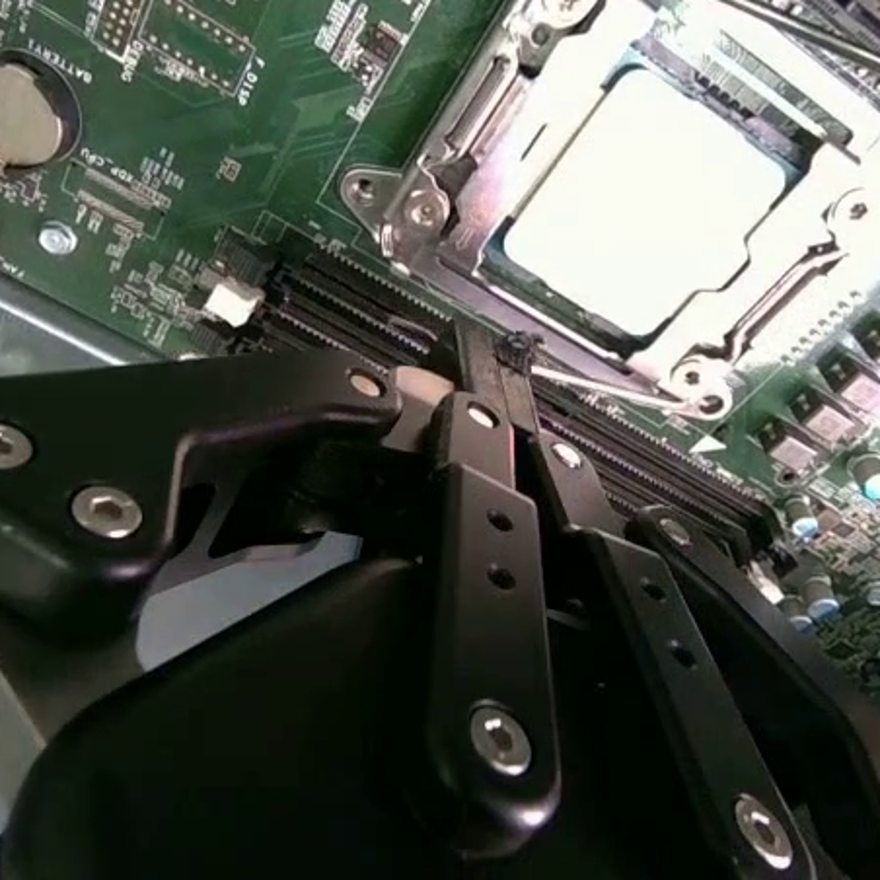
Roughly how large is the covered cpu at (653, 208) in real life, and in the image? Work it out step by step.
Actual span ≈ 4.3 cm
Edges: (580, 307), (719, 119)
Span in pixels = √((719 - 580)² + (307 - 119)²) = 234 px
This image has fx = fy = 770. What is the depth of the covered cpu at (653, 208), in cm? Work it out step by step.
Distance = focal length · actual span / span in pixels = 770 · 4.3 / 234 = 14.1 cm
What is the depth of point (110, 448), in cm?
7.7
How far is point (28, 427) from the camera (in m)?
0.07
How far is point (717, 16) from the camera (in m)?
0.13
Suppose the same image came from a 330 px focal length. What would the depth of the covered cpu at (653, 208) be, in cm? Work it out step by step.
Distance = focal length · actual span / span in pixels = 330 · 4.3 / 234 = 6.1 cm
